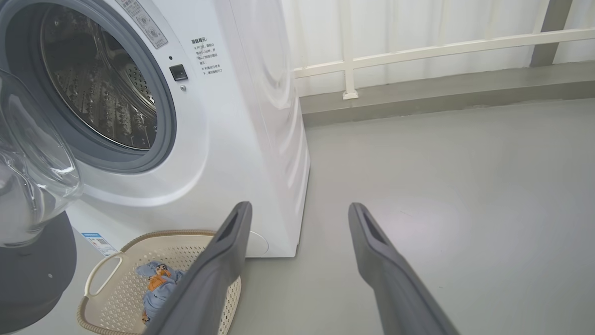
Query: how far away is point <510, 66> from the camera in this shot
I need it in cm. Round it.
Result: Approximately 121 cm.
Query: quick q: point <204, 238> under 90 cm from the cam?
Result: Yes.
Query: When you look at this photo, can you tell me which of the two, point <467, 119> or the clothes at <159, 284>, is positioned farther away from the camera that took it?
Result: Point <467, 119>.
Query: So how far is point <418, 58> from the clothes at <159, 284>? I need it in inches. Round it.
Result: Approximately 51 in.
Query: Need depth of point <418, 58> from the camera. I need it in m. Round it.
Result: Approximately 1.15 m.
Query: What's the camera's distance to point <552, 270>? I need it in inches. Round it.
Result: Approximately 18 in.
